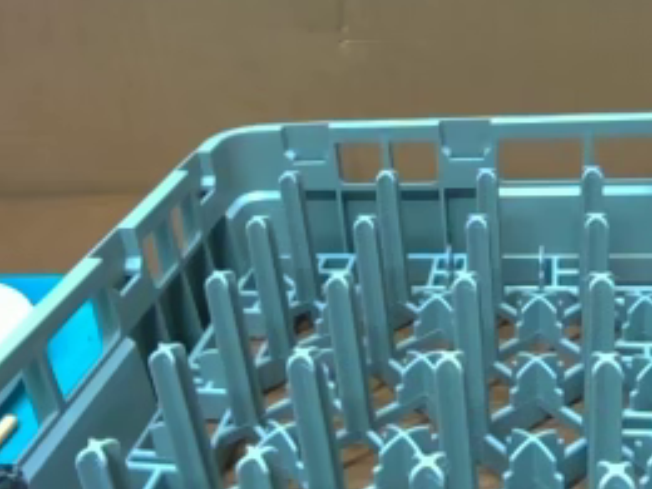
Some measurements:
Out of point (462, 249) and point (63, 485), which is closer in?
point (63, 485)
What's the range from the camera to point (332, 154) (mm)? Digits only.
483
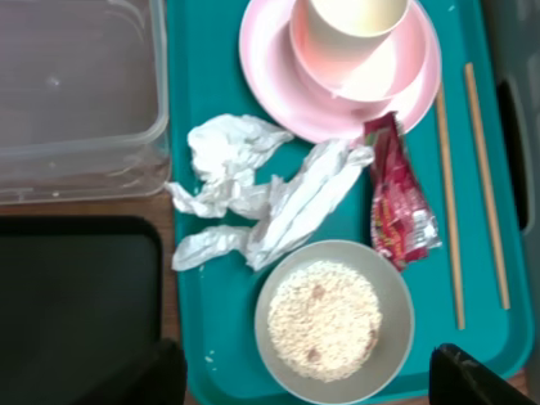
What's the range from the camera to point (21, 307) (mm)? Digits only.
332
